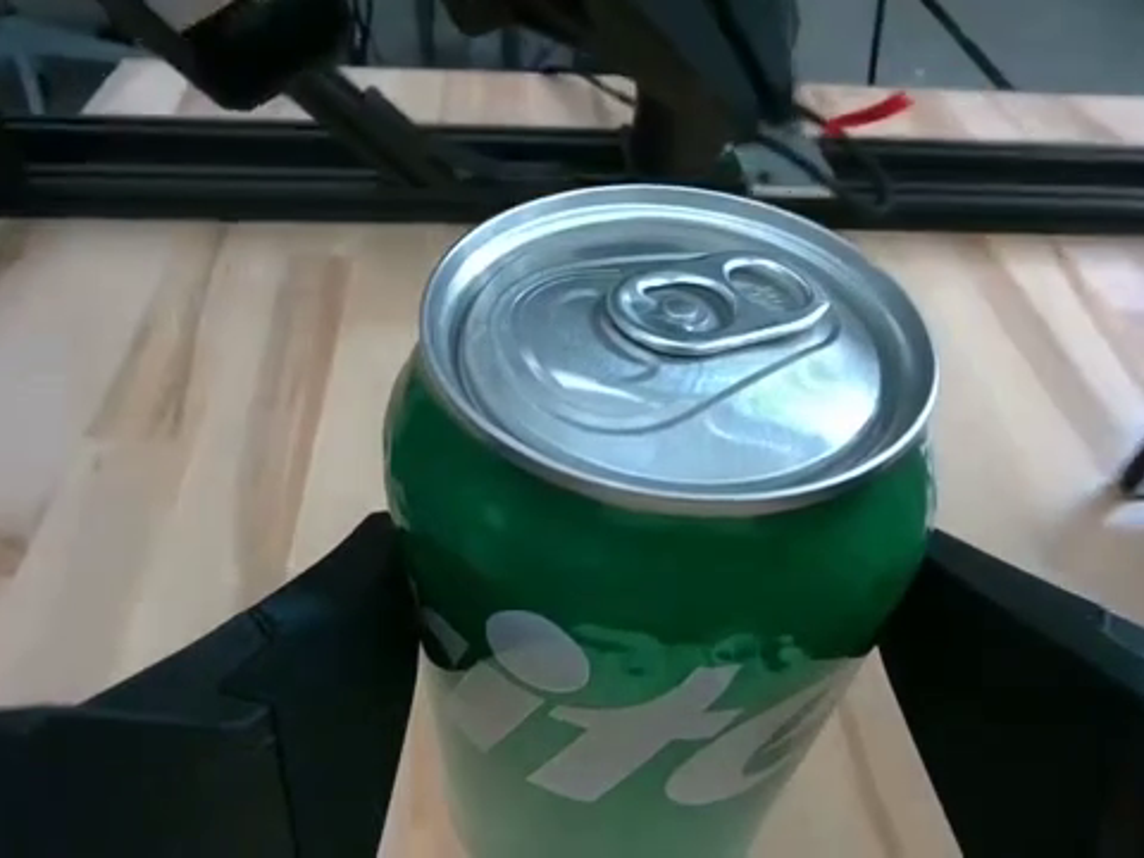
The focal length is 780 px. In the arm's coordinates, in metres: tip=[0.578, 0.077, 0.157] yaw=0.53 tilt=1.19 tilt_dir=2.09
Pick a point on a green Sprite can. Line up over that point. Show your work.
Green Sprite can: pixel (661, 487)
Going straight down, the gripper lands at: (670, 556)
Error right in the picture: about -0.006 m
Error up in the picture: about -0.023 m (measured parallel to the ground, though from here the point appears above the landing spot)
Picture right, in the arm's axes = (cos(yaw), sin(yaw)) = (cos(0.53), sin(0.53)) = (0.863, 0.506)
Picture up, in the arm's axes = (-sin(yaw), cos(yaw)) = (-0.506, 0.863)
Move = error right * picture right + error up * picture up = -0.006 * (0.863, 0.506) + (-0.023) * (-0.506, 0.863) = (0.006, -0.023) m
Goal = tip + move = (0.578, 0.077) + (0.006, -0.023) = (0.584, 0.054) m
Distance to move = sqrt(0.006^2 + (-0.023)^2) = 0.024 m
Lined up to begin with (within 0.02 m)? 0.024 >= 0.02, so no
